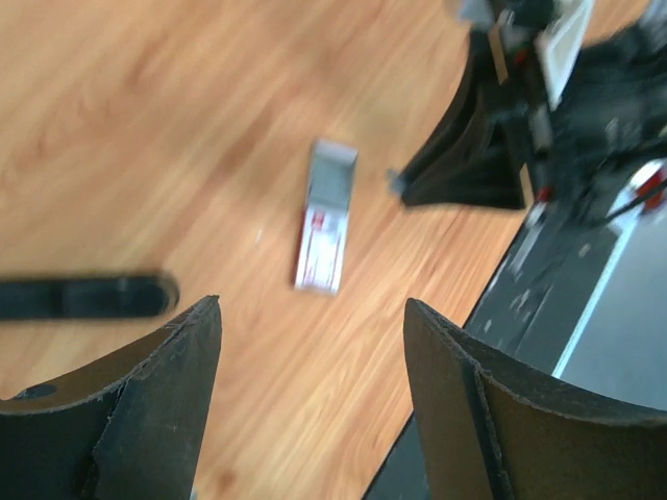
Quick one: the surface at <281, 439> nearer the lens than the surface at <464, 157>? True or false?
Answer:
false
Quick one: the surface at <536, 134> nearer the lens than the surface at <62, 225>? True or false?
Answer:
true
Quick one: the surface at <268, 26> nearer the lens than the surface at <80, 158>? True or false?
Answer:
false
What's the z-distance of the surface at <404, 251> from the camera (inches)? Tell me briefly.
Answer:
I'd estimate 16.6 inches.
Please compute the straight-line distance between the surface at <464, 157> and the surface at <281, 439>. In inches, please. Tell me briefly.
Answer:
Roughly 10.4 inches in a straight line.
